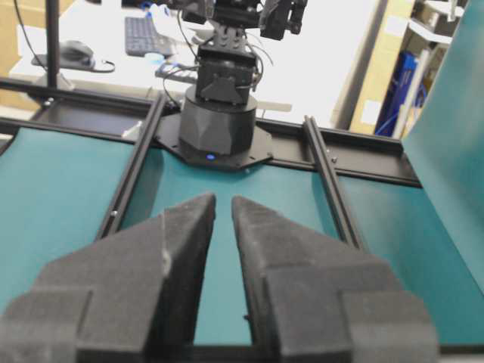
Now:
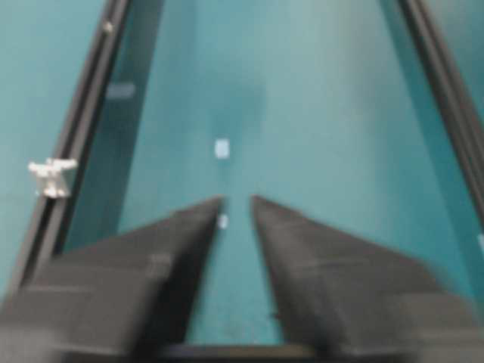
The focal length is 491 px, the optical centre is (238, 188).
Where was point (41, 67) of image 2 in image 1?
[57, 246]
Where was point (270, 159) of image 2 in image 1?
[226, 329]
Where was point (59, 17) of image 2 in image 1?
[74, 210]
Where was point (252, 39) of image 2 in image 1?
[218, 239]
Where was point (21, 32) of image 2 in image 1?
[43, 218]
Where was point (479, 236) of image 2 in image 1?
out of view
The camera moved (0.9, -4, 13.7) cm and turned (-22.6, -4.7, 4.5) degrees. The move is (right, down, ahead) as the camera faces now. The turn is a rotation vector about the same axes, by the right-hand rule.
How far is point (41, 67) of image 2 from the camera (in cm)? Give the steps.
Same point in image 1: (57, 246)
Lens distortion: small
With the camera's turn undone = (57, 246) rotated by (22.6, 4.7, -4.5) degrees = (95, 62)
Parallax in x = 95 − 41 = 54 px
Pixels from centre = 95 − 238 = -143 px
Depth = (focal length × move right − pixels from centre × move ahead) ÷ parallax = (491 × 0.9 − (-143) × 13.7) ÷ 54 = (441.9 − (-1959.1)) ÷ 54 = 2401 ÷ 54 = 44.5 cm
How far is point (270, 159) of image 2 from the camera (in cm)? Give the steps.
Same point in image 1: (226, 329)
Lens distortion: small
With the camera's turn undone = (226, 329) rotated by (22.6, 4.7, -4.5) degrees = (270, 130)
Parallax in y = 130 − 159 = -29 px
Pixels from centre = 130 − 188 = -58 px
Depth = (focal length × move down − pixels from centre × move ahead) ÷ parallax = (491 × (-4) − (-58) × 13.7) ÷ (-29) = (-1964 − (-794.6)) ÷ (-29) = -1169.4 ÷ (-29) = 40.3 cm
